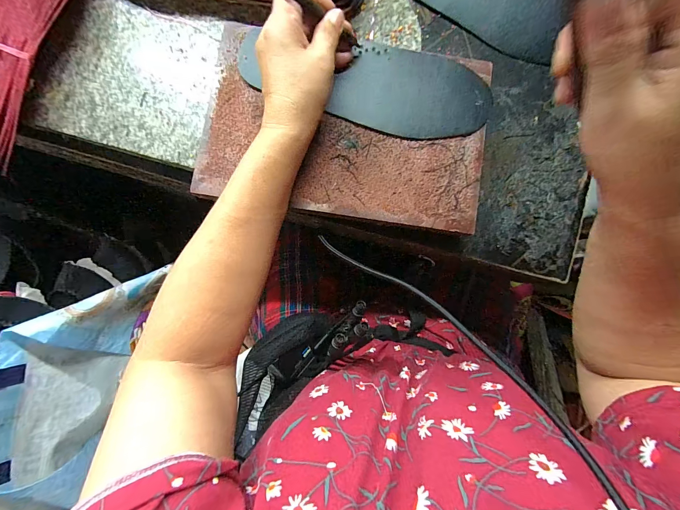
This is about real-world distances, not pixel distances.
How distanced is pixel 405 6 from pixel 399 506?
0.454m

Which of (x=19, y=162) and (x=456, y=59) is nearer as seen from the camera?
(x=456, y=59)

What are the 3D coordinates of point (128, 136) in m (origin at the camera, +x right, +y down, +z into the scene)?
(-0.223, -0.125, 0.323)

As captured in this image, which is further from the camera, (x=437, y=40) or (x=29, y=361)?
(x=29, y=361)

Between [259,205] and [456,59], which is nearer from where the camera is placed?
[259,205]

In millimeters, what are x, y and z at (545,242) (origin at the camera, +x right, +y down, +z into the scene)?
(227, -13, 339)

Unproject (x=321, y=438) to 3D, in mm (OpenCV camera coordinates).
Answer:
(-13, 131, 217)

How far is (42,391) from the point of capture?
41.0cm

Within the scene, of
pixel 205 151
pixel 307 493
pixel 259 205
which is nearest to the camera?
pixel 307 493

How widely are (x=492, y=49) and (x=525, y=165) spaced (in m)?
0.145

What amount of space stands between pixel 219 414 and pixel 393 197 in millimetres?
235

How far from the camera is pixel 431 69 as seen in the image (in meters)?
0.308

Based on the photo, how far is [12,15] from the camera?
0.291 metres

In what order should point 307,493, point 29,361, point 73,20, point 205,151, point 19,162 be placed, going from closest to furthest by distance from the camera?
1. point 307,493
2. point 205,151
3. point 73,20
4. point 29,361
5. point 19,162

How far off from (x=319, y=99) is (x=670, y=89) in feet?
0.688

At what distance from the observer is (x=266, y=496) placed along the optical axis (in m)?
0.178

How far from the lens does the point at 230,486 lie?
0.181 metres

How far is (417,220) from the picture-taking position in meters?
0.301

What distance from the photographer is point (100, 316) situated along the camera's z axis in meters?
0.419

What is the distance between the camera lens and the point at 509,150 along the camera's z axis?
34.8 centimetres

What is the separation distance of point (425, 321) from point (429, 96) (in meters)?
0.272

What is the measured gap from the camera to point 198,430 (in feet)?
0.634

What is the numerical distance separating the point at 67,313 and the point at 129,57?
1.044 feet
